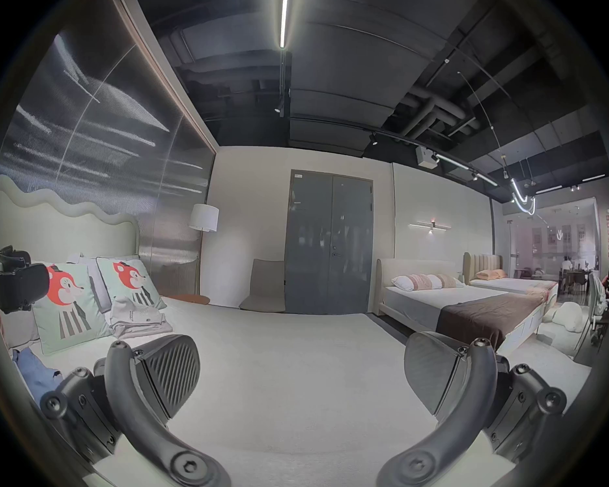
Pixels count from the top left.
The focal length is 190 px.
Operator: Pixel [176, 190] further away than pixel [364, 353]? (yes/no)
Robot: Yes.
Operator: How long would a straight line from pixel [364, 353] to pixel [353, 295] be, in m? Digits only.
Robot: 2.31
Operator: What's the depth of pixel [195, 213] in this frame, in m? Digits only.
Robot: 1.98
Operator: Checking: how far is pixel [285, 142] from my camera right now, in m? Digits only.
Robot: 2.97
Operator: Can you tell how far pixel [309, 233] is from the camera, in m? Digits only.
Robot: 2.92
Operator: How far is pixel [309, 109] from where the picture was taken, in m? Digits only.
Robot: 2.02
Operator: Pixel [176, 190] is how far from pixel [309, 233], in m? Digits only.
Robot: 2.02
